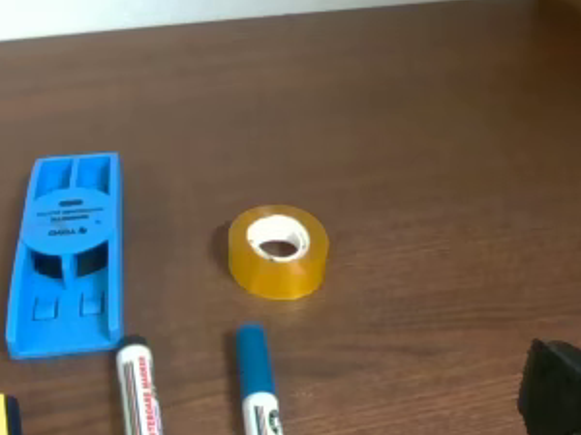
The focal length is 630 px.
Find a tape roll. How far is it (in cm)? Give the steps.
Pixel: (277, 236)
Edges: (229, 252), (326, 252)
Span in pixels = 326 - 229 = 97 px
Real span ≈ 5.2 cm
Distance = focal length * real span / span in pixels = 630 * 5.2 / 97 = 33.8 cm
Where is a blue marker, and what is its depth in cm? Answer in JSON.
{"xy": [260, 405], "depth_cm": 26.1}
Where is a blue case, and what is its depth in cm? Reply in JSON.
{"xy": [66, 265], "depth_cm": 31.8}
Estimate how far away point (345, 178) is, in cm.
42.0
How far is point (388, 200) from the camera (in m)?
0.400
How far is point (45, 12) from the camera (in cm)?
59.9
